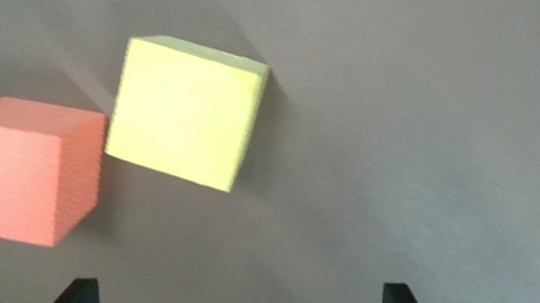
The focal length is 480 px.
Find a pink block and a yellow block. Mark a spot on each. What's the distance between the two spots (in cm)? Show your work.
Pink block: pixel (18, 160), depth ≈ 23.7 cm
Yellow block: pixel (189, 96), depth ≈ 22.6 cm
Difference in the image plane ≈ 9.2 cm
Depth difference = 23.7 - 22.6 = 1.1 cm
Distance = √(difference in the image plane² + depth difference²) = √(9.2² + 1.1²) = 9.3 cm
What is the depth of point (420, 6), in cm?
27.1
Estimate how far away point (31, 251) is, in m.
0.31
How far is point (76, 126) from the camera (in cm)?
25.5
